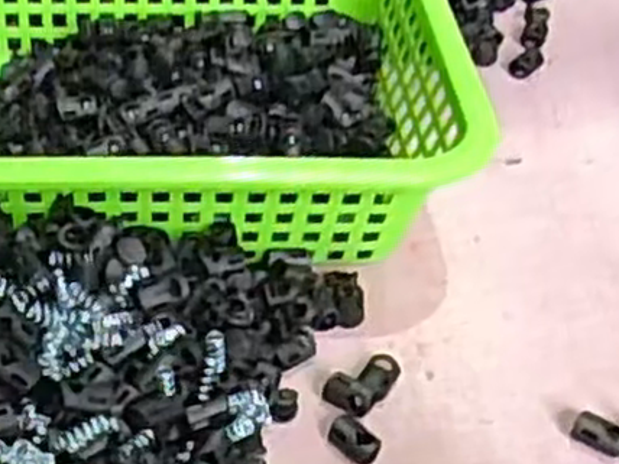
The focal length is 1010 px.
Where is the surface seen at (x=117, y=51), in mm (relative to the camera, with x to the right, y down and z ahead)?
(-101, -95, 532)

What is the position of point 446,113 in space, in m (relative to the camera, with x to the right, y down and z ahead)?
(0.057, -0.051, 0.457)

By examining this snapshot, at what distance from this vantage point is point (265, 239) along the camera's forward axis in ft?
1.453

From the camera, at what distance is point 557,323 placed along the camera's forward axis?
468mm

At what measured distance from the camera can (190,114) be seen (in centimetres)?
47.5

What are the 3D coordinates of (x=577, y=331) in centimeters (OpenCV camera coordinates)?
(11.6, 4.5, 46.6)

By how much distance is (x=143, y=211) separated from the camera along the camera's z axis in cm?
41.4

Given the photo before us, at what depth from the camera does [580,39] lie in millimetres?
654

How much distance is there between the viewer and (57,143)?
0.491m

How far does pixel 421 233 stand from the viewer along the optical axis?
49.8cm

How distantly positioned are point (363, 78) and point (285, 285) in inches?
5.93

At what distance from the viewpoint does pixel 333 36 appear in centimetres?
55.0

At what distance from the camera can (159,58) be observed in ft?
1.655

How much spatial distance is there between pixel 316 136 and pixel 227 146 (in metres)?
0.043

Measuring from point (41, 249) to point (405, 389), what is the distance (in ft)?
0.523
